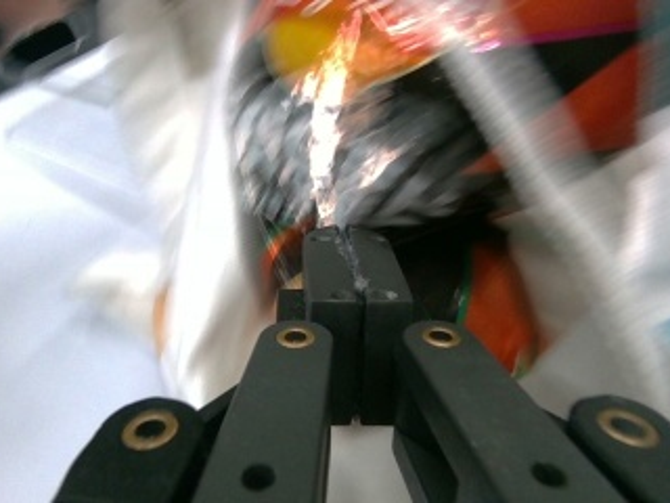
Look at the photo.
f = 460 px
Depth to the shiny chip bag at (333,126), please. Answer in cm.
13.3 cm
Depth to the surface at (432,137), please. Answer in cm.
11.9 cm
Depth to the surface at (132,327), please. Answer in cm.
23.7 cm
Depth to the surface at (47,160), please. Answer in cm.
38.7 cm
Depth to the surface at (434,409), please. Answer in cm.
6.4 cm
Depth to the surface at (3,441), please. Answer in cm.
20.3 cm
